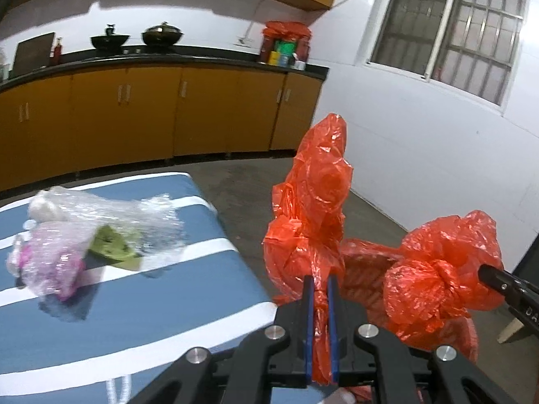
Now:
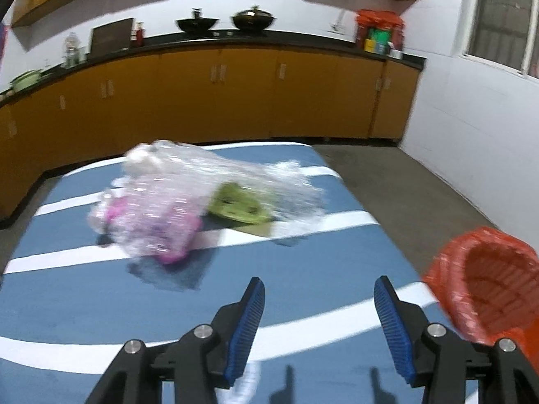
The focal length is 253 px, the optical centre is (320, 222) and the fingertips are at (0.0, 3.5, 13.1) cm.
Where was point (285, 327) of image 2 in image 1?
[140, 349]
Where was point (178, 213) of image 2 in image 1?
[63, 260]
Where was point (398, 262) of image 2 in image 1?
[246, 286]
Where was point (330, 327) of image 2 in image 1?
[177, 347]
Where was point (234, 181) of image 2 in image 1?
[107, 224]
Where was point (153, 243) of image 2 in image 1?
[49, 284]
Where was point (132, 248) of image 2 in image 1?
[38, 289]
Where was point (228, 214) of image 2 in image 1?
[106, 253]
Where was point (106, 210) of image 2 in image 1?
[18, 256]
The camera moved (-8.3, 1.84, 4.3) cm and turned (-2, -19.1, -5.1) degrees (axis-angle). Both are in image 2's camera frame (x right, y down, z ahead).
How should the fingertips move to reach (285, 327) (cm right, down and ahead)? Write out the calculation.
In image 1: (140, 349)
Lens distortion: too large to triangulate
Depth by eye ~ 19.1 cm
Right of the camera ~ -2.8 cm
Down from the camera ~ 8.6 cm
Offset = (right, down, depth) - fingertips = (-2.8, 8.6, 19.1) - (0.0, 3.5, 13.1) = (-2.8, 5.1, 6.0) cm
Between the fingers? no
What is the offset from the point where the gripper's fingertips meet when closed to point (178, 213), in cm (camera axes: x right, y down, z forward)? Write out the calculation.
In image 1: (63, 260)
Lens distortion: too large to triangulate
Depth by eye ~ 19.6 cm
Right of the camera ~ -12.4 cm
Down from the camera ~ -0.8 cm
Offset = (right, down, depth) - fingertips = (-12.4, -0.8, 19.6) - (0.0, 3.5, 13.1) = (-12.4, -4.3, 6.5) cm
Between the fingers? no
